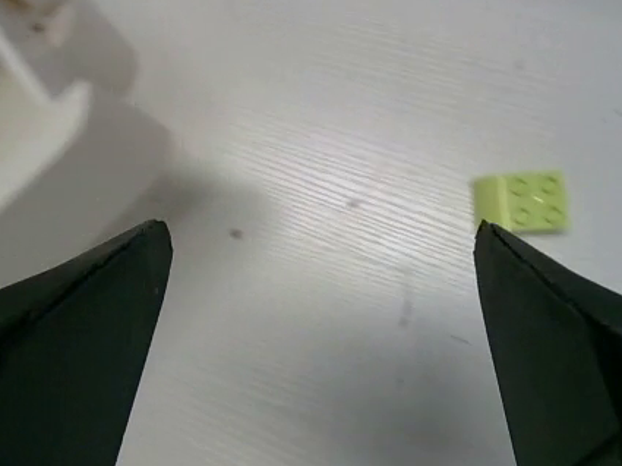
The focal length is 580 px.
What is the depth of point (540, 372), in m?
0.10
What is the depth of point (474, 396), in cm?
31.3
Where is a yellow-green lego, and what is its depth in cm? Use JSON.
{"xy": [526, 201], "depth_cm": 31.2}
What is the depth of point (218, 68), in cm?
37.4
